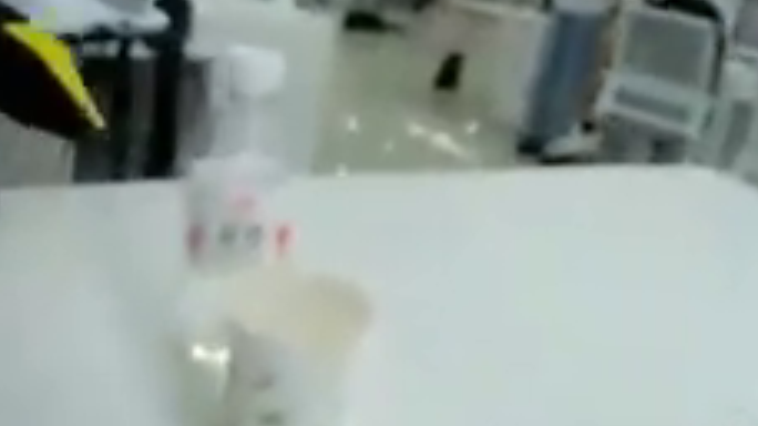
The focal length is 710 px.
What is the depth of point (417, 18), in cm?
545.2
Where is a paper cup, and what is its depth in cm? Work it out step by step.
Position in the image: (294, 327)
Endpoints: (230, 353), (347, 378)
Size in the image = sqrt((347 - 230)^2 + (378 - 353)^2) = 120 px
Actual size: about 5.2 cm
Distance = focal length * actual size / size in the image = 710 * 5.2 / 120 = 30.8 cm
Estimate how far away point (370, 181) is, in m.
0.748
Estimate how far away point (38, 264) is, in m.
0.450
